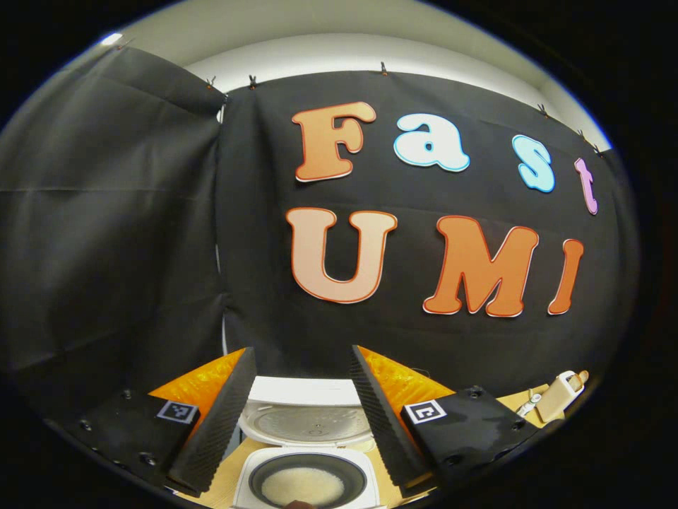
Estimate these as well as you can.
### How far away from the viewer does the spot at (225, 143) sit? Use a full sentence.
The camera sees the spot at (225, 143) at a depth of 73.0 cm.

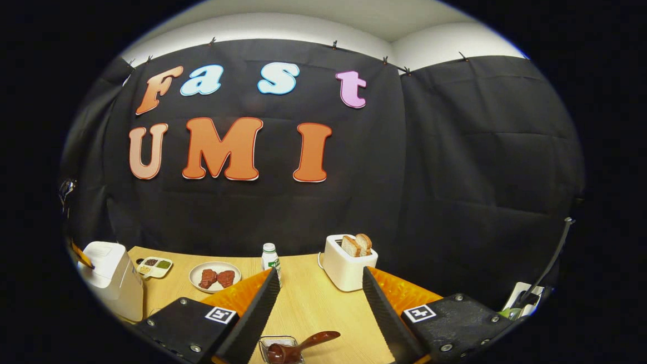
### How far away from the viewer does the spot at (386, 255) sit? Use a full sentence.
The camera sees the spot at (386, 255) at a depth of 101.1 cm.

